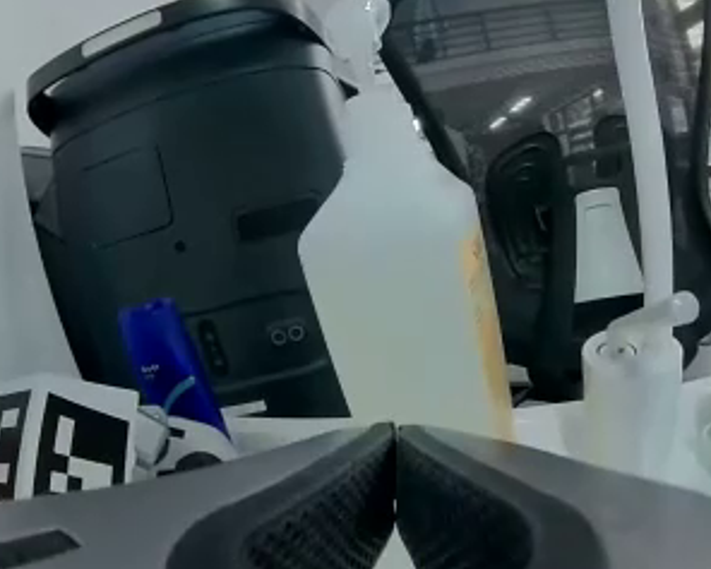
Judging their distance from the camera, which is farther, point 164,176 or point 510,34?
point 164,176

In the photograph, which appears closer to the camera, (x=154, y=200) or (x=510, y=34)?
(x=510, y=34)

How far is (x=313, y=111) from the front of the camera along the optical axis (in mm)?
492

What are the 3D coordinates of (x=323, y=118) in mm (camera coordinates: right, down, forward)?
(-51, -241, 498)

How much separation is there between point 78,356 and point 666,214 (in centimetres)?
77.8

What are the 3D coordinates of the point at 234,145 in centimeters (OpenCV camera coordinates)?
(-17.2, -19.0, 47.4)

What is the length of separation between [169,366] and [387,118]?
0.279 metres

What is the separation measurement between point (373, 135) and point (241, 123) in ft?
1.294

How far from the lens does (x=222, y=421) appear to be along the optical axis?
13.52 inches

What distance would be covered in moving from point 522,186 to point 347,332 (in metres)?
0.483

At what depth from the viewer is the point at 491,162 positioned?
517 millimetres

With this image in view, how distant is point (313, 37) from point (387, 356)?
0.521 meters

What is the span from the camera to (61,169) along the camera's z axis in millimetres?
504

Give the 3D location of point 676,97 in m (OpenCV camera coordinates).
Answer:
(0.454, -0.259, 0.359)

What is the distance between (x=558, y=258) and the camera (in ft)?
1.540

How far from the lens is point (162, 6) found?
37.2cm

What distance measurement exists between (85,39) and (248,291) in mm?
429

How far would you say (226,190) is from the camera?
19.11 inches

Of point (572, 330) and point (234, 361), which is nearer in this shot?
point (572, 330)

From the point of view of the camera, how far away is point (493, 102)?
0.465m

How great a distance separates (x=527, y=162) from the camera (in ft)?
1.638
